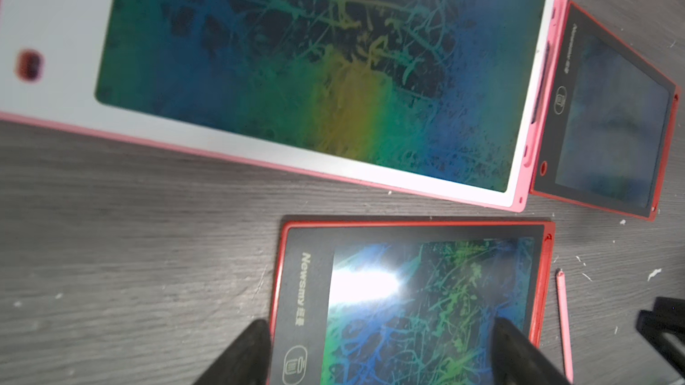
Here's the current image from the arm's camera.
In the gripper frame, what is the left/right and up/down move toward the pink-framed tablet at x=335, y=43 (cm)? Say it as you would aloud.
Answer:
Two centimetres to the left, then seven centimetres up
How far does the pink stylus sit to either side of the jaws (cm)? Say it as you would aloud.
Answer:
Seventeen centimetres to the right
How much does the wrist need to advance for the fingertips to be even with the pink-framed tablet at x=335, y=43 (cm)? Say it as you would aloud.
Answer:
Ten centimetres
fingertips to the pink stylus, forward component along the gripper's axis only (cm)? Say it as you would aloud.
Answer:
Fourteen centimetres
